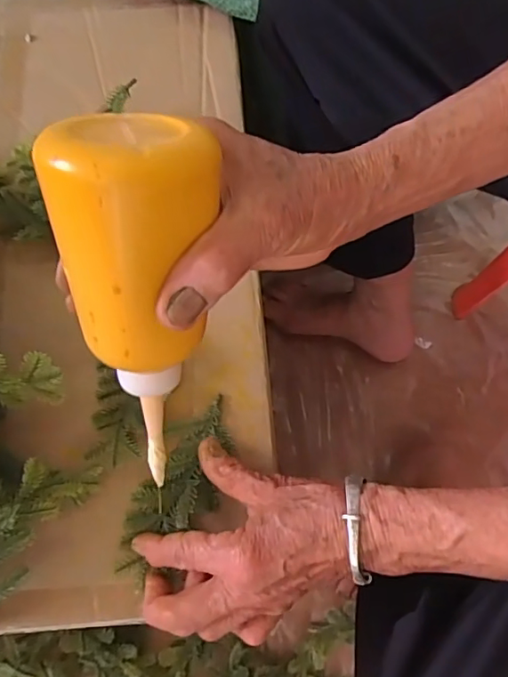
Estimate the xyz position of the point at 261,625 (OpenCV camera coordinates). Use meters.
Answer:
(0.004, 0.166, 0.312)

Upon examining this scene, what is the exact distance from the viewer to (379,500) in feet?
0.959

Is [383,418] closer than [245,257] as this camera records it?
No

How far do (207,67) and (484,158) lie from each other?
31.5 centimetres

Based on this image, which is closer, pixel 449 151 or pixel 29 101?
pixel 449 151

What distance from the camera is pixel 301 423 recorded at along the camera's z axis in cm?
68.9

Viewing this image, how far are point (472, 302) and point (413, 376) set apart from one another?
0.401 feet

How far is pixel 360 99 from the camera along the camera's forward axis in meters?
0.405

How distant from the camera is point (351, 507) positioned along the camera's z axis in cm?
29.3

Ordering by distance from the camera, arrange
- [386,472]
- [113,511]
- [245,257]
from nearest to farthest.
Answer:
[245,257], [113,511], [386,472]

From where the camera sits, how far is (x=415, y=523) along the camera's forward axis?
0.916ft

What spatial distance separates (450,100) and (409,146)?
3.7 centimetres

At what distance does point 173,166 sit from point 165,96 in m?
0.331

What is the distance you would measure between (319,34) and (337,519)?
0.331 m

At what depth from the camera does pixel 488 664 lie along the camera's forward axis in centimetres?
25.9

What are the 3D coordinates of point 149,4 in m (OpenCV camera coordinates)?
(-0.101, -0.322, 0.521)

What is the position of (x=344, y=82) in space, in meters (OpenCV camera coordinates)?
(0.067, -0.190, 0.401)

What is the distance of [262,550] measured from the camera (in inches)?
11.31

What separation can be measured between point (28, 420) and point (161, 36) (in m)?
0.370

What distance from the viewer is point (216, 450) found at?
34.5 cm

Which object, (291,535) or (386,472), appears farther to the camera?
(386,472)

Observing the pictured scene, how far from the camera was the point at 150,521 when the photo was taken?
1.133 feet

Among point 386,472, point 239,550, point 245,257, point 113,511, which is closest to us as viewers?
point 245,257
